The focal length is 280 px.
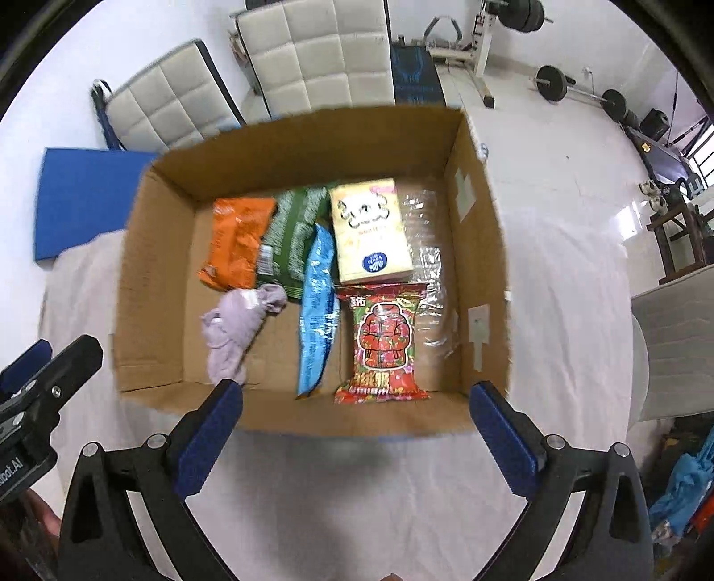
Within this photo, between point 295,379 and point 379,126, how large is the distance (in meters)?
0.258

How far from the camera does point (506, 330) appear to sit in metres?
0.160

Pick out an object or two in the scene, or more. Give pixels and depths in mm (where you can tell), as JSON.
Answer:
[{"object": "cardboard box", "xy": [151, 286], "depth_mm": 242}, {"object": "orange packet", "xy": [236, 241], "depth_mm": 258}, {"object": "lilac knotted cloth", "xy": [241, 322], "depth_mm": 247}, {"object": "yellow tissue pack", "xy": [370, 228], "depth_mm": 232}, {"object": "blue mat", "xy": [85, 196]}, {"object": "green packet", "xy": [292, 236], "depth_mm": 250}]

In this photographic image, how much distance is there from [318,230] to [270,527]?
13.19 inches

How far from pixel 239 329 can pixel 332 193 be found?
15.6 cm

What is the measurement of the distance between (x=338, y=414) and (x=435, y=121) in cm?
26.4

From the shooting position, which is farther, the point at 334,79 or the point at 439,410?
the point at 334,79

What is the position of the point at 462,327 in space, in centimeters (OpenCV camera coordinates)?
(10.3, 2.3, 24.7)

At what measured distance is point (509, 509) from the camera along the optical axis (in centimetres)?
20.9

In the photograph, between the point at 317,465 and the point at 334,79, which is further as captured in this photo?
the point at 334,79

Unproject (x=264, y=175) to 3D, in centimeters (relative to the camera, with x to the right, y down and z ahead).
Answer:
(-10.4, -14.6, 28.3)

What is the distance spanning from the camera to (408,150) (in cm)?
24.8

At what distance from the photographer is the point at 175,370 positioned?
0.884 ft

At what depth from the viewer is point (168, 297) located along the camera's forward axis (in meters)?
0.268

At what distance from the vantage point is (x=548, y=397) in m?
0.231

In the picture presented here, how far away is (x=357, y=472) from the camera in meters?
0.240

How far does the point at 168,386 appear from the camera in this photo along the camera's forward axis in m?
0.245
